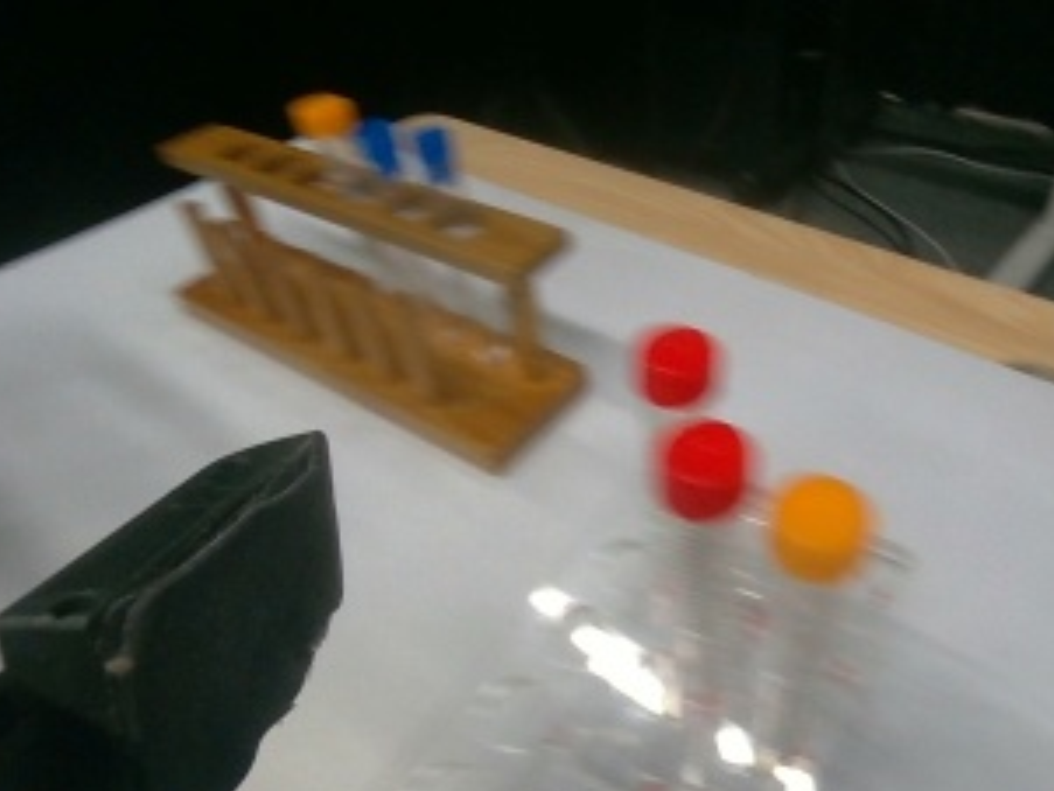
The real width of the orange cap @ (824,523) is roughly 0.02 metres.
